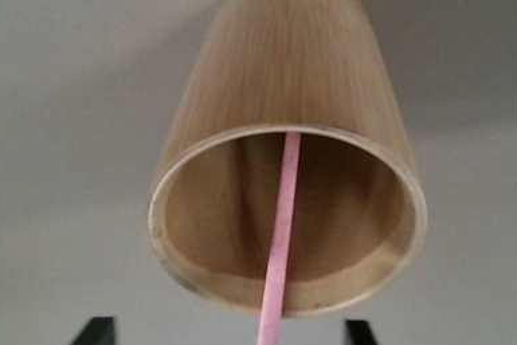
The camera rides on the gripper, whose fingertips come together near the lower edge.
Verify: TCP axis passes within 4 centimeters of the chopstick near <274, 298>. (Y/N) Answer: Y
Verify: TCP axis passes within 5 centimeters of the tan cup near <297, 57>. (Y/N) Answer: N
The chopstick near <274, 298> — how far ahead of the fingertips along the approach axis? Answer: 1.5 centimeters
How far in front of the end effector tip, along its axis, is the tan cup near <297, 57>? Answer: 1.9 centimeters
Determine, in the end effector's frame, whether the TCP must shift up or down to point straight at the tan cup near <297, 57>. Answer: up
